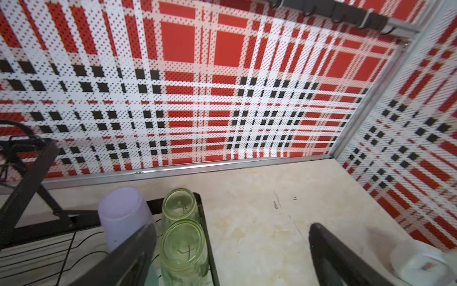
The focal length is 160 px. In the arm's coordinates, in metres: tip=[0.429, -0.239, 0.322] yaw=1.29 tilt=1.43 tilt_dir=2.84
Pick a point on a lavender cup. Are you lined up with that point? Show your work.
Lavender cup: at (120, 212)
Spot straight below the gripper: below the image
Gap right in the image: about -0.147 m
Gap up in the image: about 0.093 m
Image right, in the arm's axes = (cos(yaw), sin(yaw)) = (cos(1.29), sin(1.29)) = (0.277, 0.961)
Image up, in the arm's axes = (-sin(yaw), cos(yaw)) = (-0.961, 0.277)
Move = gap right * image right + gap up * image up = -0.147 * (0.277, 0.961) + 0.093 * (-0.961, 0.277) = (-0.130, -0.116) m
Target = tip + move = (0.429, -0.239) + (-0.130, -0.116) = (0.299, -0.355) m
Distance to move = sqrt((-0.130)^2 + (-0.116)^2) = 0.174 m
Lined up (within 0.02 m)? 0.174 >= 0.02, so no
